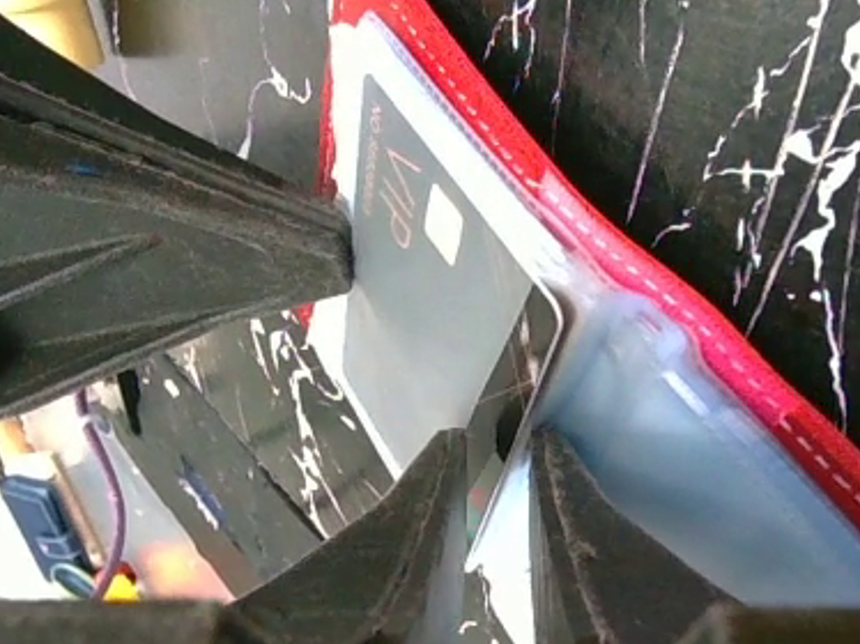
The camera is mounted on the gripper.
**Question:** hmm, the card holder near (x=776, y=507)... left of my hand or right? Tell me briefly.
**Answer:** Hmm, right.

**Question:** How far must I translate sideways so my jaws align with the black VIP card? Answer in a sentence.
**Answer:** It's 8mm left.

**Question:** What is the depth gap between the gripper fingertips and the black VIP card, along the approach direction only? Answer in a sentence.
**Answer:** I'd say 16mm.

